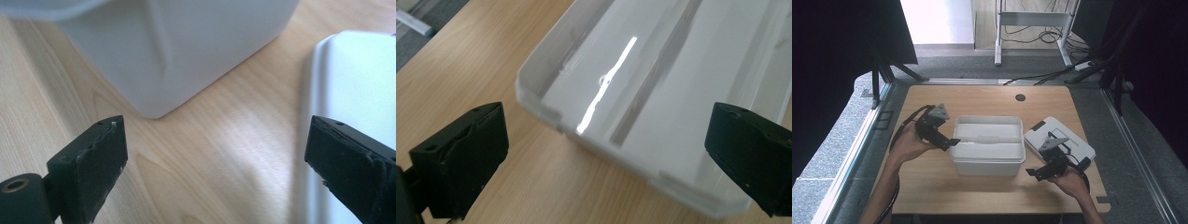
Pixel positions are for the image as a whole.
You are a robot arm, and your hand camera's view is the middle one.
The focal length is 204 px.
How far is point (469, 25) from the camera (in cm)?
37.0
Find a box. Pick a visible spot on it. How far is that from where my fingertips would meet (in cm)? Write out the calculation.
Where the fingertips would meet: at (612, 115), depth ~ 11.2 cm
Box: at (535, 98), depth ~ 29.8 cm
Ahead = object depth - fingertip depth = 29.8 - 11.2 = 18.6 cm
Right of the fingertips ~ -9.6 cm
Down from the fingertips ~ -2.2 cm
Straight-line distance = sqrt(ahead**2 + right**2 + down**2) = sqrt(18.6**2 + (-9.6)**2 + (-2.2)**2) = 21.0 cm
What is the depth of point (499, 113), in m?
0.08
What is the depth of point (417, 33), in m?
1.27
